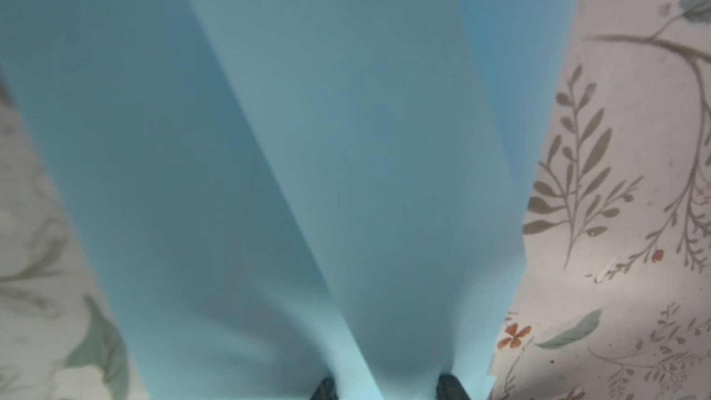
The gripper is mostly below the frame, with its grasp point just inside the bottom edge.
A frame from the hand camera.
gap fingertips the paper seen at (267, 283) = 2.0 inches
